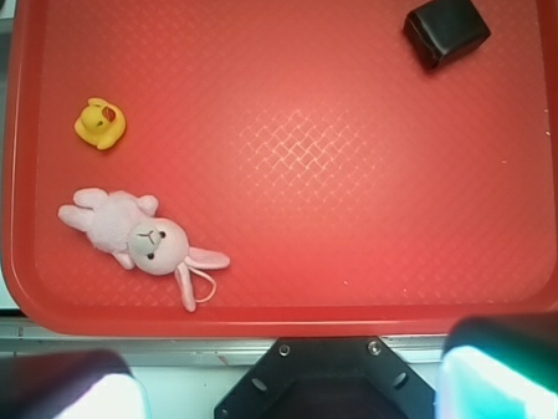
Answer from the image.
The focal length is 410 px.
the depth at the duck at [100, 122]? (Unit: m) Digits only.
0.277

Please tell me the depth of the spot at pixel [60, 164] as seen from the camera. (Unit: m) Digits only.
0.293

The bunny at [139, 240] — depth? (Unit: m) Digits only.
0.254

